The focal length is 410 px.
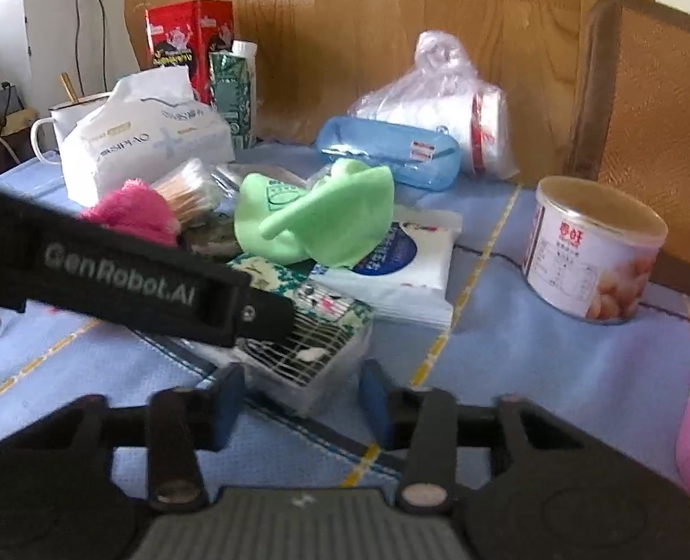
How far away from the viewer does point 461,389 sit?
166mm

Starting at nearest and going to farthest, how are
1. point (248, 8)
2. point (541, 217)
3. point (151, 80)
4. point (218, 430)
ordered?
1. point (218, 430)
2. point (541, 217)
3. point (151, 80)
4. point (248, 8)

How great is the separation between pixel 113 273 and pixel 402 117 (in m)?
0.36

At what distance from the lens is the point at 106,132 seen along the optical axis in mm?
304

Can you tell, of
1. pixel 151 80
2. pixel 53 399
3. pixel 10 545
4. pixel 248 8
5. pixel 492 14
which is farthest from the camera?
pixel 248 8

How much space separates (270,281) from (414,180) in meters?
0.21

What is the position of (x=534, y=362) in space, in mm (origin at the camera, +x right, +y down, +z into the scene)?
(88, 38, 177)

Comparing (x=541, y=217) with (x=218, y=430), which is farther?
(x=541, y=217)

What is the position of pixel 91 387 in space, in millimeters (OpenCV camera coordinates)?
(-112, 49, 158)

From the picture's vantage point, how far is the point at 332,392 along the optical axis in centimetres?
15.7

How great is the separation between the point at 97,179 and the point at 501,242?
0.31 metres

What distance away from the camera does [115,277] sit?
0.273 ft

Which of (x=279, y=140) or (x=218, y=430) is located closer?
(x=218, y=430)

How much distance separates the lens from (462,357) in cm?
18.2

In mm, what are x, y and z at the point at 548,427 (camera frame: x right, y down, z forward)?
(44, 31, 78)

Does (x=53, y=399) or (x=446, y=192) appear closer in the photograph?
(x=53, y=399)

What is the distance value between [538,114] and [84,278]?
466 millimetres

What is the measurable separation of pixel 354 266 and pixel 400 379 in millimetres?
70

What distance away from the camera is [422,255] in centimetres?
22.9

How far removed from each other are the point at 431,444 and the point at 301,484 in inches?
2.98

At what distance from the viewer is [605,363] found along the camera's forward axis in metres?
0.17

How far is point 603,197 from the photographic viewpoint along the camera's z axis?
21.7 centimetres

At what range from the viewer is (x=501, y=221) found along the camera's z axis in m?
0.30
